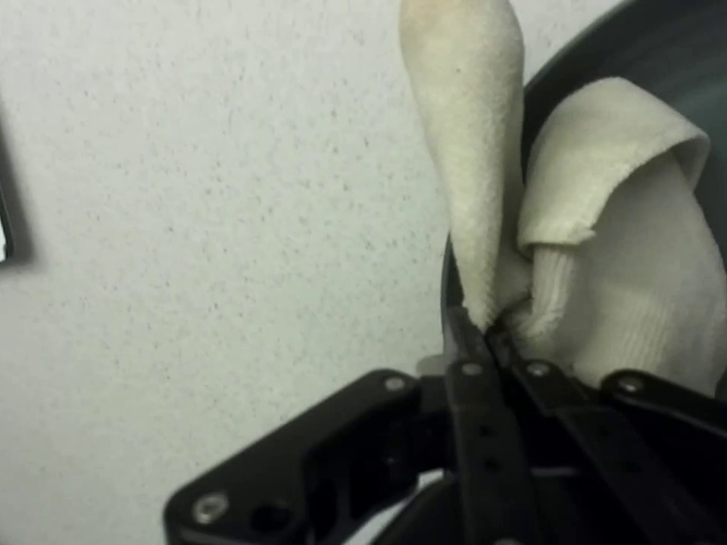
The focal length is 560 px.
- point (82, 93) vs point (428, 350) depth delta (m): 0.051
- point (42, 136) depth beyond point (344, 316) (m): 0.057
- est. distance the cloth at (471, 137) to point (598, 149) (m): 0.045
